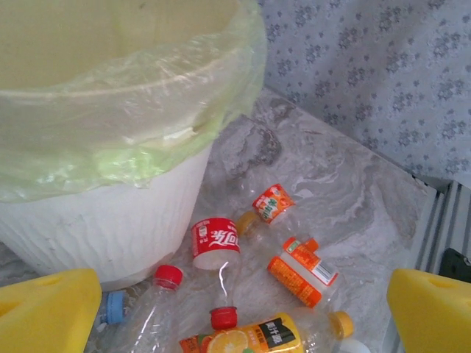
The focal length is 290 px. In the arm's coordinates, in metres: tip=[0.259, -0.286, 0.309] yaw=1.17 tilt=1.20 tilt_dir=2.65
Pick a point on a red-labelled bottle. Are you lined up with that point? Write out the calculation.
Red-labelled bottle: at (215, 241)
Spot straight below the gripper: below the image
Error right in the image ≈ 0.014 m
Error up in the image ≈ 0.146 m
Image right, in the arm's axes = (cos(yaw), sin(yaw)) = (cos(1.17), sin(1.17)) = (0.390, 0.921)
Image up, in the arm's axes = (-sin(yaw), cos(yaw)) = (-0.921, 0.390)
Move = error right * image right + error up * image up = 0.014 * (0.390, 0.921) + 0.146 * (-0.921, 0.390) = (-0.129, 0.070) m
New position = tip + move = (0.259, -0.286) + (-0.129, 0.070) = (0.130, -0.216) m
Length of the move = sqrt((-0.129)^2 + 0.070^2) = 0.147 m
Lined up (within 0.02 m)? 0.147 >= 0.02, so no
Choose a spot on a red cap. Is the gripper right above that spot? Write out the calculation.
Red cap: at (168, 276)
Spot straight below the gripper: below the image
Error right in the image ≈ -0.036 m
Error up in the image ≈ 0.104 m
Image right, in the arm's axes = (cos(yaw), sin(yaw)) = (cos(1.17), sin(1.17)) = (0.390, 0.921)
Image up, in the arm's axes = (-sin(yaw), cos(yaw)) = (-0.921, 0.390)
Move = error right * image right + error up * image up = -0.036 * (0.390, 0.921) + 0.104 * (-0.921, 0.390) = (-0.110, 0.007) m
New position = tip + move = (0.259, -0.286) + (-0.110, 0.007) = (0.149, -0.279) m
Length of the move = sqrt((-0.110)^2 + 0.007^2) = 0.110 m
Lined up (within 0.02 m)? 0.110 >= 0.02, so no
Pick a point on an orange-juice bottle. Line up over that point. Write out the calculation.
Orange-juice bottle: at (257, 338)
Spot straight below the gripper: below the image
Error right in the image ≈ 0.065 m
Error up in the image ≈ 0.043 m
Image right, in the arm's axes = (cos(yaw), sin(yaw)) = (cos(1.17), sin(1.17)) = (0.390, 0.921)
Image up, in the arm's axes = (-sin(yaw), cos(yaw)) = (-0.921, 0.390)
Move = error right * image right + error up * image up = 0.065 * (0.390, 0.921) + 0.043 * (-0.921, 0.390) = (-0.014, 0.077) m
New position = tip + move = (0.259, -0.286) + (-0.014, 0.077) = (0.245, -0.209) m
Length of the move = sqrt((-0.014)^2 + 0.077^2) = 0.078 m
Lined up before the move (within 0.02 m)? 0.078 >= 0.02, so no
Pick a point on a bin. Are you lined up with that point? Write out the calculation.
Bin: at (110, 213)
Spot straight below the gripper: below the image
Error right in the image ≈ -0.077 m
Error up in the image ≈ 0.084 m
Image right, in the arm's axes = (cos(yaw), sin(yaw)) = (cos(1.17), sin(1.17)) = (0.390, 0.921)
Image up, in the arm's axes = (-sin(yaw), cos(yaw)) = (-0.921, 0.390)
Move = error right * image right + error up * image up = -0.077 * (0.390, 0.921) + 0.084 * (-0.921, 0.390) = (-0.107, -0.038) m
New position = tip + move = (0.259, -0.286) + (-0.107, -0.038) = (0.152, -0.324) m
Length of the move = sqrt((-0.107)^2 + (-0.038)^2) = 0.114 m
Lined up (within 0.02 m)? 0.114 >= 0.02, so no
